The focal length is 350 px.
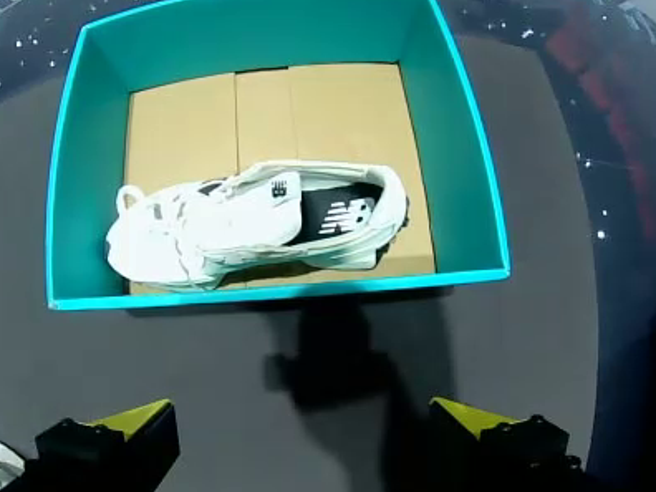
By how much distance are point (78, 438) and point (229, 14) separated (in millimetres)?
382

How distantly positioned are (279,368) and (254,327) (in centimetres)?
5.2

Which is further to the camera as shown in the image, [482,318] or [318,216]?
[482,318]

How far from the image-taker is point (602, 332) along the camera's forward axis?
0.40 m

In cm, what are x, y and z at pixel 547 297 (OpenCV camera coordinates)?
(29.1, 6.0, 39.6)

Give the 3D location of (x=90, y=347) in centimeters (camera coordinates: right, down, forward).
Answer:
(-28.2, 11.5, 33.6)

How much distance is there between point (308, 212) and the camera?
334 millimetres

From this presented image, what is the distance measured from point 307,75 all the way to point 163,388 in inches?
16.16

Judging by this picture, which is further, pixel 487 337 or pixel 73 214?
pixel 487 337

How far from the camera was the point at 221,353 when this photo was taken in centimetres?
35.1

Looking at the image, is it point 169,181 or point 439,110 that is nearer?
point 439,110

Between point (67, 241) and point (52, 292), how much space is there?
0.167 ft

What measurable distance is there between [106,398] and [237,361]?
0.18 metres

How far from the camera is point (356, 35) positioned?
362mm

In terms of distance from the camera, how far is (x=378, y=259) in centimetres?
35.9

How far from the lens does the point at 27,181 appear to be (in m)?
0.36

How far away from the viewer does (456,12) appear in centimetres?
46.5

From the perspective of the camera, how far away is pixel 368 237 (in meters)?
0.28

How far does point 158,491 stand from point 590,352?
0.62m

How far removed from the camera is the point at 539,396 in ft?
1.23

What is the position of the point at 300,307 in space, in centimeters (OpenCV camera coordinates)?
(-2.9, 6.4, 36.6)
